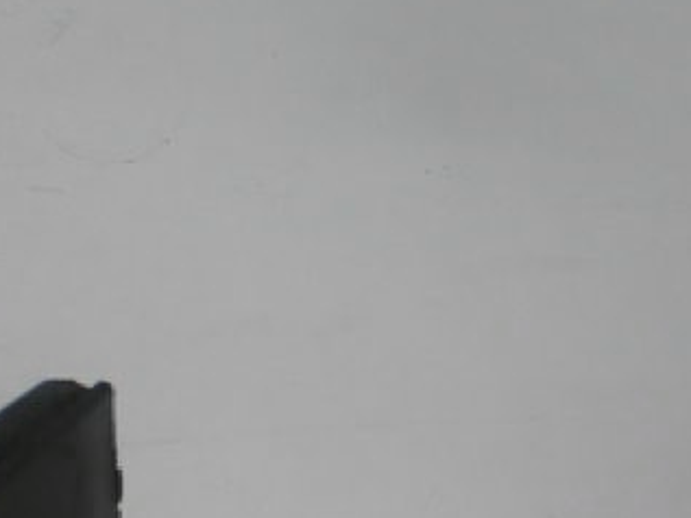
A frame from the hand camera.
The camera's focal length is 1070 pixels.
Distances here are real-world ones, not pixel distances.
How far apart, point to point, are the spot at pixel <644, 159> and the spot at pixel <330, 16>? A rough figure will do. about 12 centimeters
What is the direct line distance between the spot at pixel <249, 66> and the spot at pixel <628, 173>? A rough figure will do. about 14 centimeters
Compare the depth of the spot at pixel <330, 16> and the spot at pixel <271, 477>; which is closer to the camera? the spot at pixel <271, 477>
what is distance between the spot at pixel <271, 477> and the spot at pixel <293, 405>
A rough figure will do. about 2 centimeters
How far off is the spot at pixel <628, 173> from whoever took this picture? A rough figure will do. about 36 centimeters
